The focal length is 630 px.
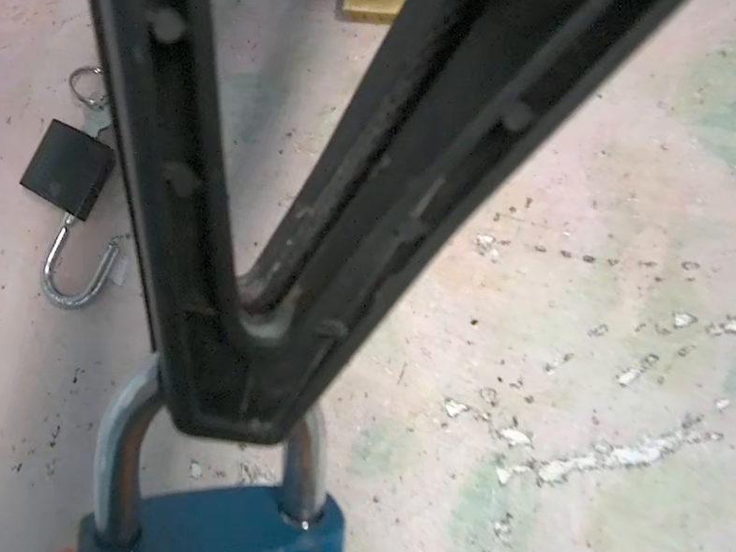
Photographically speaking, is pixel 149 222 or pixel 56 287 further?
pixel 56 287

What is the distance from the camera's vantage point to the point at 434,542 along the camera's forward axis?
190 millimetres

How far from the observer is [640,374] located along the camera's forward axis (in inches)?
7.55

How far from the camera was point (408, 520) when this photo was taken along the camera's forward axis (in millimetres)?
191

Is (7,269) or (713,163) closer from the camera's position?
(713,163)

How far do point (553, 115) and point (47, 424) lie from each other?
0.207m

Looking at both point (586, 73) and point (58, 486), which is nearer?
point (586, 73)

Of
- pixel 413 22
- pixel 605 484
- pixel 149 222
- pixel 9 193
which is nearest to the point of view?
pixel 149 222

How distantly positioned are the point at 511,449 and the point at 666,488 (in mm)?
35

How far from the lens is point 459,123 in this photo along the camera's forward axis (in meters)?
0.069

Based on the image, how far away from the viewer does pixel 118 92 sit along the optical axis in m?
0.054

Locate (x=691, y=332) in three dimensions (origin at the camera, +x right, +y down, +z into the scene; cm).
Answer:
(8.0, 1.3, 19.2)

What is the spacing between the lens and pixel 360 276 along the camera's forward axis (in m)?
0.074

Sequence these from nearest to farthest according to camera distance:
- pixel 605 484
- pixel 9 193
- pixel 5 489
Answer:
pixel 605 484 → pixel 5 489 → pixel 9 193

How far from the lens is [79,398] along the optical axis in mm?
212

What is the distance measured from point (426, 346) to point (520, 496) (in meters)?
0.043

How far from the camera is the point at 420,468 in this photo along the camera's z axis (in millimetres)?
193

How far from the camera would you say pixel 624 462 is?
0.188 metres

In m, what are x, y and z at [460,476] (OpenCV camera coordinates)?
(0.022, 0.052, 0.192)

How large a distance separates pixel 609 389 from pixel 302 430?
12.6cm

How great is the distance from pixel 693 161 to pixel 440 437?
0.100 meters

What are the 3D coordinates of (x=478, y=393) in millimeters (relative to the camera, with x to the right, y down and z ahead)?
(28, 31, 196)

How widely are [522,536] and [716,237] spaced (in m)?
0.090
